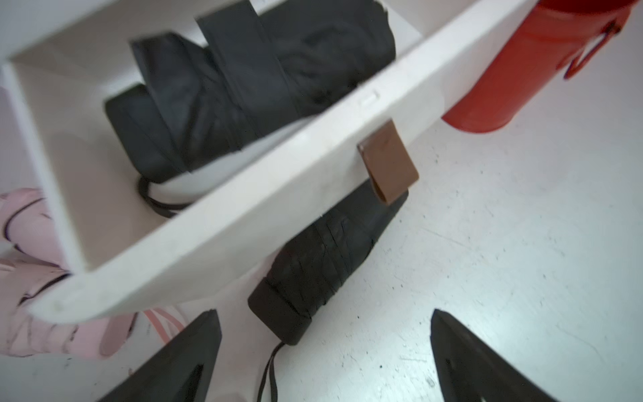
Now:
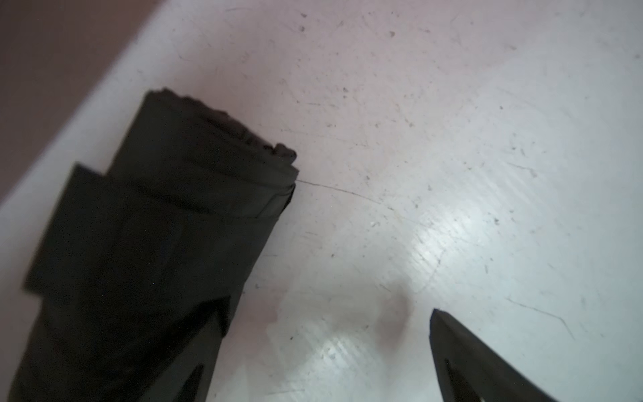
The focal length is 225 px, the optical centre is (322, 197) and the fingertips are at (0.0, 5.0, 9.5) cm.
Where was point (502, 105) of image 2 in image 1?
[541, 215]
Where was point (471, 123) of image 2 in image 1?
[524, 221]
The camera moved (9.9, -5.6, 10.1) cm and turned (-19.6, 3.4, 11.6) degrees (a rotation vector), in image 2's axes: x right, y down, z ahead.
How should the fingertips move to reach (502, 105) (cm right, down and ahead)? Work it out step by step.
Match in image 1: (541, 215)
Lens distortion: small
Corrected for the turn = (541, 215) rotated by (19.6, -3.4, -11.6) degrees = (521, 94)
Shift in x = 521 − 502 = 19 px
Pixels from centre = 521 − 322 = 199 px
Depth = (focal length × move right − pixels from centre × move ahead) / shift = (225 × 9.9 − 199 × 10.1) / 19 = (2227.5 − 2009.9) / 19 = 217.6 / 19 = 11.5 cm
Right of the camera ≈ 9.2 cm
Down from the camera ≈ -4.4 cm
From the fingertips = (right, down, depth) − fingertips = (9.2, -4.4, 11.5) − (0.0, 5.0, 9.5) = (9.2, -9.4, 2.0) cm
If I closed now, would that point be between the fingertips? no
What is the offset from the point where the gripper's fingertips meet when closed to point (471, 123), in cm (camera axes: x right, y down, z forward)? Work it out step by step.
Match in image 1: (524, 221)
Lens distortion: small
Corrected for the turn = (524, 221) rotated by (19.6, -3.4, -11.6) degrees = (504, 104)
Shift in x = 504 − 471 = 33 px
Pixels from centre = 504 − 322 = 182 px
Depth = (focal length × move right − pixels from centre × move ahead) / shift = (225 × 9.9 − 182 × 10.1) / 33 = (2227.5 − 1838.2) / 33 = 389.3 / 33 = 11.8 cm
Right of the camera ≈ 7.8 cm
Down from the camera ≈ -3.7 cm
From the fingertips = (right, down, depth) − fingertips = (7.8, -3.7, 11.8) − (0.0, 5.0, 9.5) = (7.8, -8.7, 2.3) cm
If I closed now, would that point be between the fingertips? no
